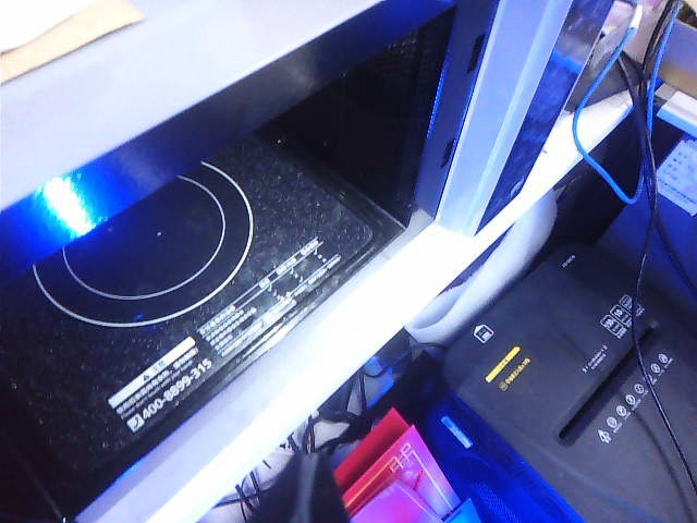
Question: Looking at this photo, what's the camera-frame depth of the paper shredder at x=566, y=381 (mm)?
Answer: 633 mm.

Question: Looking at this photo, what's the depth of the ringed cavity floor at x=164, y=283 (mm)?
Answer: 356 mm.

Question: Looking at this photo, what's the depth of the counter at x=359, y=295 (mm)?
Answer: 394 mm.

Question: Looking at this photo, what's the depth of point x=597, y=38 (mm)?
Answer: 327 mm.

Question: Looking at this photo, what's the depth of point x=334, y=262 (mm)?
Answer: 374 mm.

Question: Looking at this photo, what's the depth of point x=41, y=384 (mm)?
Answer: 312 mm.

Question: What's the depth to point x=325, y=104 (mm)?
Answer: 365 mm.

